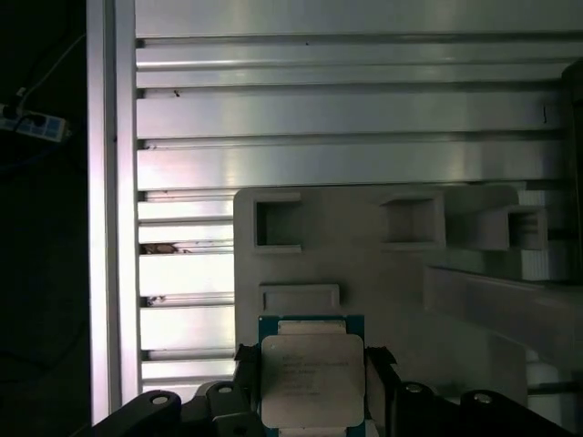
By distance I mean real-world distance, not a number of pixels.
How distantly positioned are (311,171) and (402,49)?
0.12 m

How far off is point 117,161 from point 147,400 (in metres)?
0.22

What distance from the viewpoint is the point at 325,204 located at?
0.27 m

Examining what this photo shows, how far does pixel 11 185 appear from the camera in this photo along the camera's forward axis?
105.3cm

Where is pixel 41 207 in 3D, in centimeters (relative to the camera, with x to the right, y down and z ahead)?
(-74.0, -4.7, 105.5)

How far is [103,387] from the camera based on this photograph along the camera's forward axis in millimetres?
263

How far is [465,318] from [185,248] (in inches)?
7.78

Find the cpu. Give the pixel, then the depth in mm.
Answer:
[310, 377], 142 mm

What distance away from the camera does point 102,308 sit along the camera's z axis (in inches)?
10.47

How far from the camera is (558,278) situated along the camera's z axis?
0.28 metres

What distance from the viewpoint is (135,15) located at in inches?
10.85

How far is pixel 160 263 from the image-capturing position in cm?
26.9

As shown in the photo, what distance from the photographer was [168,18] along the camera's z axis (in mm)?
277

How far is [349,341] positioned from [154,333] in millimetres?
180

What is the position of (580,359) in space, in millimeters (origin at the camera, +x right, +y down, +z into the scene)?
(105, 49, 129)
